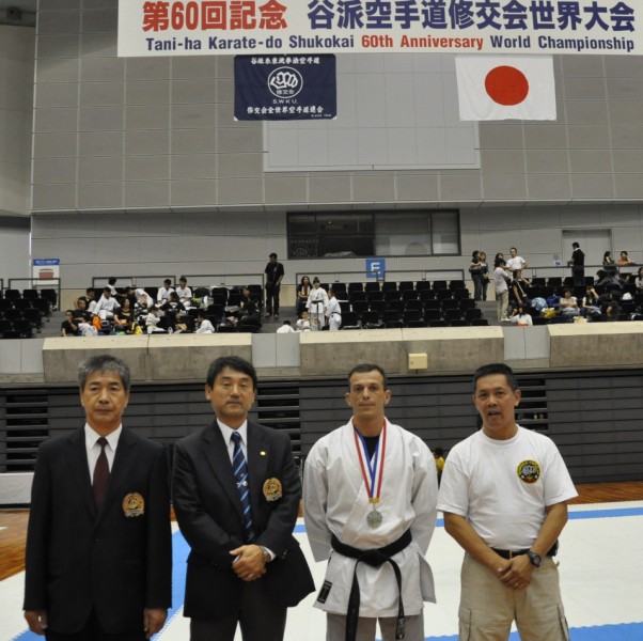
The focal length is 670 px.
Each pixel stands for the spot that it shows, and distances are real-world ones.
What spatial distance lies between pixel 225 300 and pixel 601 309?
30.2 feet

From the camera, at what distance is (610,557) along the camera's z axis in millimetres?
7059

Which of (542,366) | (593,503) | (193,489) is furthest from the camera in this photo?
(542,366)

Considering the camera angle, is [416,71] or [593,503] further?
[416,71]

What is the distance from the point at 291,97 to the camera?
1263 cm

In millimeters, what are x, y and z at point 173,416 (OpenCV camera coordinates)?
(-3185, 2058, 14359)

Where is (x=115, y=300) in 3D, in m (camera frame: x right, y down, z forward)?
(-5.16, -0.50, 16.75)

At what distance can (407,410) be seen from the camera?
47.6ft

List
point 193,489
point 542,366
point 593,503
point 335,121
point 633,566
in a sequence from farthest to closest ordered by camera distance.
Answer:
point 335,121 → point 542,366 → point 593,503 → point 633,566 → point 193,489

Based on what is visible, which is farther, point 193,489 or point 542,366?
point 542,366

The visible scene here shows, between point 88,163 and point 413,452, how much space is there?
19269 mm

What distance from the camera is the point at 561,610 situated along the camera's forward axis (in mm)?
3354

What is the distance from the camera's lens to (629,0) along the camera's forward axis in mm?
11508

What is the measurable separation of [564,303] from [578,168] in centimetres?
727

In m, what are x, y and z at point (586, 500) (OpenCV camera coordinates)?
(4.65, 3.15, 11.67)

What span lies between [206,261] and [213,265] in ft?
0.82

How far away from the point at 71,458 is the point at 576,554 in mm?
5901

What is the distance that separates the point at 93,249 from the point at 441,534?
15844 millimetres

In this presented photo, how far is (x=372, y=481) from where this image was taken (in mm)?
3449

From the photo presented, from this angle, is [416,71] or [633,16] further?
[416,71]

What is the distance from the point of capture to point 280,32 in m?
11.2

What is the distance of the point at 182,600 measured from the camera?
5.98 metres

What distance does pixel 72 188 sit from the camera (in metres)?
20.4
